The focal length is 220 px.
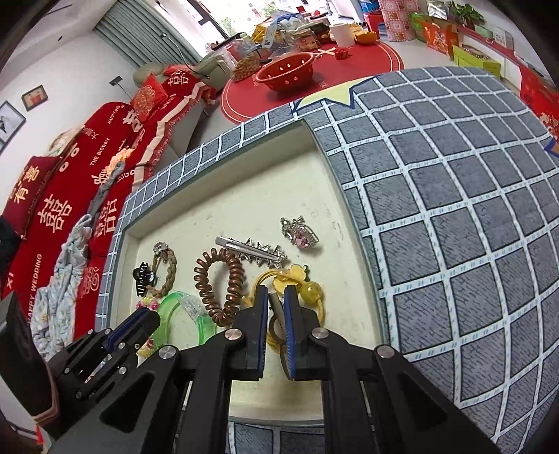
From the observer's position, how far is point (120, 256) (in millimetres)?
252

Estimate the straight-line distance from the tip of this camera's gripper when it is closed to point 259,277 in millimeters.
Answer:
24

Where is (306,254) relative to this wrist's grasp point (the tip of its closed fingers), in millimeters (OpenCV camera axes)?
(22, -26, 21)

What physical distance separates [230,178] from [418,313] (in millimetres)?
201

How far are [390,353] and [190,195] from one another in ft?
0.76

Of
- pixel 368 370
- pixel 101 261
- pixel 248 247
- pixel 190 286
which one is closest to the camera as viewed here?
pixel 368 370

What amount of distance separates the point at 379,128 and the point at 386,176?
0.06m

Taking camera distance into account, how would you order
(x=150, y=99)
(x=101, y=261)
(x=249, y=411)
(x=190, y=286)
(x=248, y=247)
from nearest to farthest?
(x=249, y=411), (x=248, y=247), (x=190, y=286), (x=101, y=261), (x=150, y=99)

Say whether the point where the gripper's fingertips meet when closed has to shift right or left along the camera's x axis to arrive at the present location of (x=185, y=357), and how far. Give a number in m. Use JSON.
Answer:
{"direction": "left", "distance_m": 0.035}

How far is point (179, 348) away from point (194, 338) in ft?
0.08

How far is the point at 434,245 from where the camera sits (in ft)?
0.36

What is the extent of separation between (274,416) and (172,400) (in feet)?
0.23

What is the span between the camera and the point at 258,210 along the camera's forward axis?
0.621 ft

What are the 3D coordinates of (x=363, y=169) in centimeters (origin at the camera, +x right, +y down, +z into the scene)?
(7.3, -5.7, 15.8)

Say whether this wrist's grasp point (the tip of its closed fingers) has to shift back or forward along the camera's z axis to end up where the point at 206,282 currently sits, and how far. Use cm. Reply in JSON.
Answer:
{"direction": "forward", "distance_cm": 3.1}

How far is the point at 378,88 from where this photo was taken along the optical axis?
0.19 meters

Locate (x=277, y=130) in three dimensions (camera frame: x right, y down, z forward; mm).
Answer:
(3, -96, 174)

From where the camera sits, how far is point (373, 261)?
12.8 cm

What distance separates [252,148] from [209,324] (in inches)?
6.20

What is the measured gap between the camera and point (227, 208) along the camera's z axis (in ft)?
0.69

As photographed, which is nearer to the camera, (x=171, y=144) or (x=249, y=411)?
(x=249, y=411)

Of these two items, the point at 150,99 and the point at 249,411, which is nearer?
the point at 249,411

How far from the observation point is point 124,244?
0.26 metres

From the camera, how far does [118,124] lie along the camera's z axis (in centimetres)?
137.1

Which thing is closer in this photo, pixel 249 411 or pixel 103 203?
pixel 249 411

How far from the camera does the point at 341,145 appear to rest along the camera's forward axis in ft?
0.59

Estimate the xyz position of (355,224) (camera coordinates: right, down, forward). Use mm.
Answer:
(43, -8, 108)
